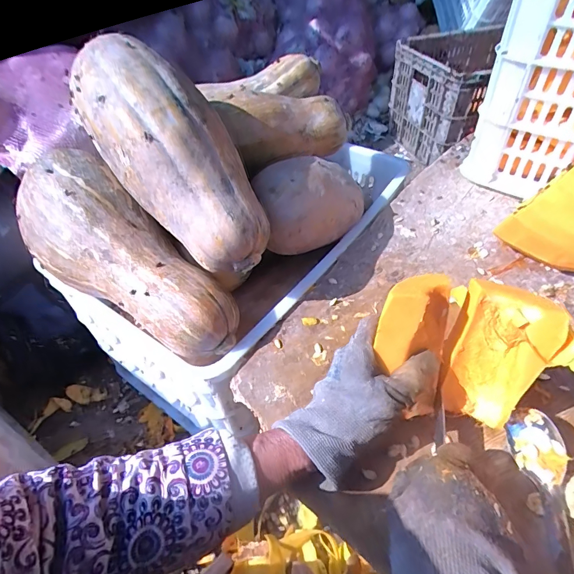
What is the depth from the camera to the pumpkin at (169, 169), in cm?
39.0
